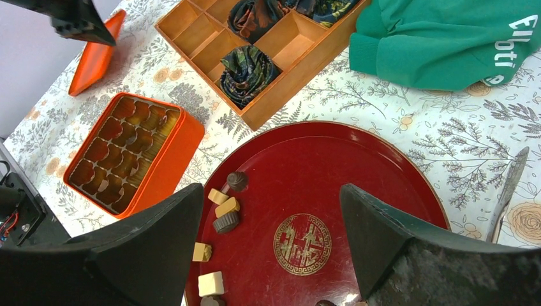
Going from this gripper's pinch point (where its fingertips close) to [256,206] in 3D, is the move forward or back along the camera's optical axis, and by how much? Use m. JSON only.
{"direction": "forward", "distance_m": 0.213}

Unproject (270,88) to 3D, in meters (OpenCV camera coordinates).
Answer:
(-0.003, -0.093, 0.378)

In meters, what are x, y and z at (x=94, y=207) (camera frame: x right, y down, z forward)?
(-0.313, 0.090, 0.480)

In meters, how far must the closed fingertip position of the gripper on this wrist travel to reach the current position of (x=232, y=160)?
0.242

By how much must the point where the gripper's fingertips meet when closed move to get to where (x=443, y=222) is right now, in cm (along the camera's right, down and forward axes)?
(16.3, 4.5, 11.2)

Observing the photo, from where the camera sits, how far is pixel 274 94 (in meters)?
0.389

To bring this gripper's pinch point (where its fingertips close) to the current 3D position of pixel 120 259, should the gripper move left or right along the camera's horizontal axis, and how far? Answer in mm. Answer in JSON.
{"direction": "left", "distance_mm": 38}

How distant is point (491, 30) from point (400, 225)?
0.313 metres

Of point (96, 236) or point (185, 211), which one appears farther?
point (185, 211)

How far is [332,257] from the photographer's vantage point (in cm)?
30.4

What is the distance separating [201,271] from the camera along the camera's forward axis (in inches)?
13.76

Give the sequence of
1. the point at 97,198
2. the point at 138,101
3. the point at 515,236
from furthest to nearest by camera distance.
the point at 138,101 → the point at 97,198 → the point at 515,236

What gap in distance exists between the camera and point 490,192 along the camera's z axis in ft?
0.908

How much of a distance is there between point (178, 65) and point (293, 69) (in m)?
0.289

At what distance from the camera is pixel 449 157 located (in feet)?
0.998

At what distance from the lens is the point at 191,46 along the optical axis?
0.541 meters

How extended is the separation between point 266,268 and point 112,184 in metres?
0.279

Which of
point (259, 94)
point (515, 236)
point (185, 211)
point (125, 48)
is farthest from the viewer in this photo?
point (125, 48)

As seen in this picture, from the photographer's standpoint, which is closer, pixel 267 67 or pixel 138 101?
pixel 267 67

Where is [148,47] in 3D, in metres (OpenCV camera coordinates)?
(-0.285, -0.249, 0.626)

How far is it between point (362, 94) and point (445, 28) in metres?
0.116

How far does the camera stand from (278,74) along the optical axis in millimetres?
391

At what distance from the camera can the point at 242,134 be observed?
0.425 metres

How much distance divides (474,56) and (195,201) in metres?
0.329

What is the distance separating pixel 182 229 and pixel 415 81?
0.319 m

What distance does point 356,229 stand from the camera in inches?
4.80

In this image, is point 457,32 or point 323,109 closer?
point 457,32
